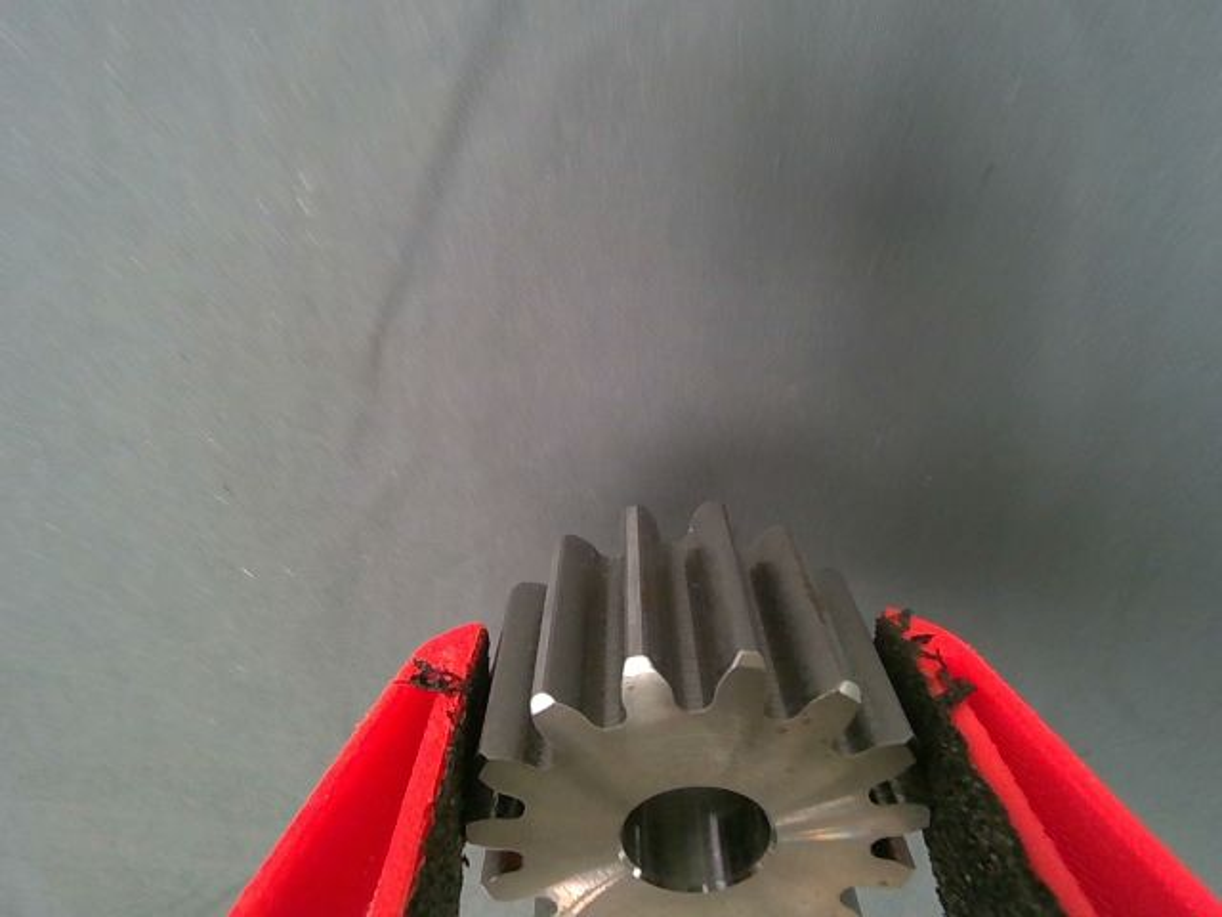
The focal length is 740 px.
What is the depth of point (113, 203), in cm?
12.9
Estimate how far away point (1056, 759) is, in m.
0.067
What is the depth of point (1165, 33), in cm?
12.3
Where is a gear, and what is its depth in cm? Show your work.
Pixel: (694, 744)
Edge pixels: (487, 710), (902, 710)
Apparent span = 902 - 487 = 415 px
Actual span ≈ 4.3 cm
Depth = focal length · actual span / apparent span = 740 · 4.3 / 415 = 7.7 cm
